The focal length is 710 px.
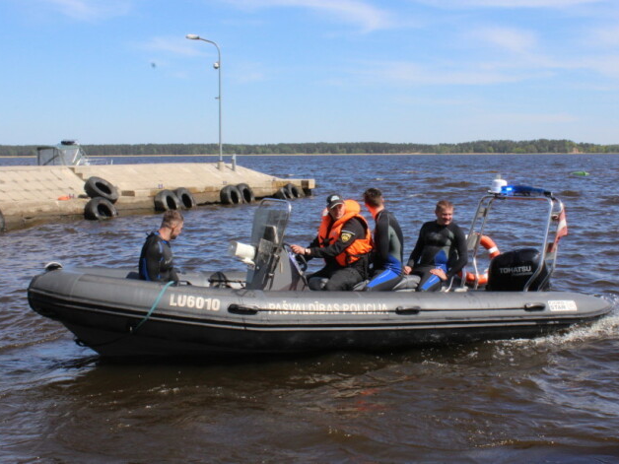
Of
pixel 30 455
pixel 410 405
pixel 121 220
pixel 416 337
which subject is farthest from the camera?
pixel 121 220

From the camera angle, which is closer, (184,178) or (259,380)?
(259,380)

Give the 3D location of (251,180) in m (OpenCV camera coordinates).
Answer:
(-2.30, -2.04, 28.09)

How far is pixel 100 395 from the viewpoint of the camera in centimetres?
572

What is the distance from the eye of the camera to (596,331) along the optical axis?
750cm

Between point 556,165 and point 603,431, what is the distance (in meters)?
67.9

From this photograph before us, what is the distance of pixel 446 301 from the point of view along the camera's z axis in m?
6.66

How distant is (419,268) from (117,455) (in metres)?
3.77

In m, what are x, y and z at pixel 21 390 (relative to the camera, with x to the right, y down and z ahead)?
(-2.38, 1.31, 5.81)

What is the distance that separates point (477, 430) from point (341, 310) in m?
1.67

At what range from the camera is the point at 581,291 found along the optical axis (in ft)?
31.7

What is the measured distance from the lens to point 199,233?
634 inches

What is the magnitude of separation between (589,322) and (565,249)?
19.9 ft

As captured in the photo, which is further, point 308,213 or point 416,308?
point 308,213

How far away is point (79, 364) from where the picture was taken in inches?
257

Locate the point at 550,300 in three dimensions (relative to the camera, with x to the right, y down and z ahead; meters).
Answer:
(2.42, 0.69, 7.09)

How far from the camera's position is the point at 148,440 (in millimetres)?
4875

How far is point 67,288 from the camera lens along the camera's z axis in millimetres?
5900

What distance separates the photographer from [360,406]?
554 cm

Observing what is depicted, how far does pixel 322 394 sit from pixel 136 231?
11400mm

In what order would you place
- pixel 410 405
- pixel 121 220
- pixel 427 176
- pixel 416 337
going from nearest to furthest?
pixel 410 405 → pixel 416 337 → pixel 121 220 → pixel 427 176

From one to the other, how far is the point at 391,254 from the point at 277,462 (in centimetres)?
285

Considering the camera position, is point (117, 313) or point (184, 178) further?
point (184, 178)
